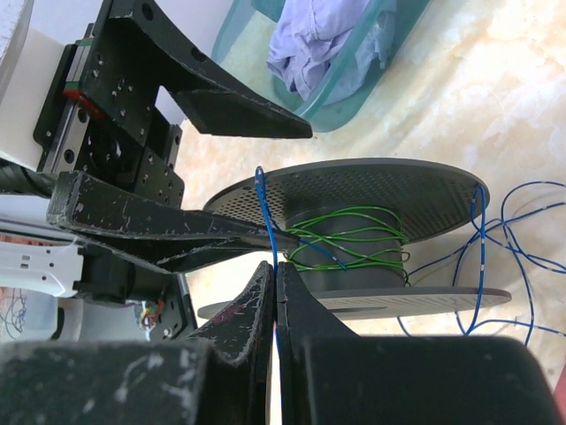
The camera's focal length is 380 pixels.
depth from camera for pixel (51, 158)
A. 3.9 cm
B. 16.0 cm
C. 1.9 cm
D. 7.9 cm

B

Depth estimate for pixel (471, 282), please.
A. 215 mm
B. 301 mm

B

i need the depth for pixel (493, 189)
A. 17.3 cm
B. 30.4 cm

B

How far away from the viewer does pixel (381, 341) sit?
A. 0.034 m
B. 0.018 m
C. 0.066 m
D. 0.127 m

A

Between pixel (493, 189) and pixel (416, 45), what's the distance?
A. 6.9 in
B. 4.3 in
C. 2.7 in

A

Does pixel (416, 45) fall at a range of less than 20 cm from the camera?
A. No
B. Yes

A

